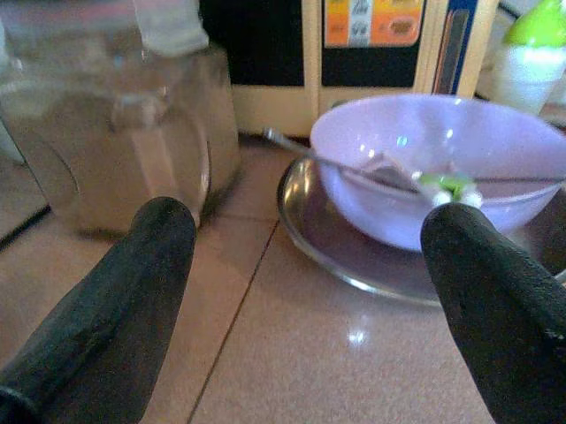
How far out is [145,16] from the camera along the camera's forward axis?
0.588 feet

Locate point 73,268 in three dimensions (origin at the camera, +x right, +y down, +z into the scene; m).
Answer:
(-0.145, 0.039, 0.242)

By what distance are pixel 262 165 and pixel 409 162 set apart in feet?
0.411

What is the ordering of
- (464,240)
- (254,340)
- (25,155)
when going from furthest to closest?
1. (25,155)
2. (254,340)
3. (464,240)

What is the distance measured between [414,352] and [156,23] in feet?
0.694

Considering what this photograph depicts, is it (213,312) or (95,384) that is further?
(213,312)

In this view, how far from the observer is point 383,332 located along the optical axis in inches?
7.23

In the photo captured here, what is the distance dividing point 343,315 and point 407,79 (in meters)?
0.187

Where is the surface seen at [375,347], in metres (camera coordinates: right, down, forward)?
(0.045, 0.068, 0.177)

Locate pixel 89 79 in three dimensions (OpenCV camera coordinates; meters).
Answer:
(-0.100, -0.068, 0.180)

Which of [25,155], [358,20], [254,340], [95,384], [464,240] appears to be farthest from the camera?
[358,20]

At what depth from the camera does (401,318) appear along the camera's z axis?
0.621 feet

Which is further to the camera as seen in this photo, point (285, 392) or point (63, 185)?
point (63, 185)

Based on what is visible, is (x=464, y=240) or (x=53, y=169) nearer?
(x=464, y=240)

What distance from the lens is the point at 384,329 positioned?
0.185 m

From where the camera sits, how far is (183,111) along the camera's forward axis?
0.204 metres

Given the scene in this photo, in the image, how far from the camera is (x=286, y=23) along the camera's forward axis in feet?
0.877

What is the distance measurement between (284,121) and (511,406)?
0.914 ft

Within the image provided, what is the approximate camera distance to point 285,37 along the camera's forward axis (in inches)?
10.76

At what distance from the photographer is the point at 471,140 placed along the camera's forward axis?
0.861ft

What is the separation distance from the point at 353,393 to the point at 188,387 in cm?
7.8

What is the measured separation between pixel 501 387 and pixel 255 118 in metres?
0.288

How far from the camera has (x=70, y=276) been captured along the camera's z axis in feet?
0.778
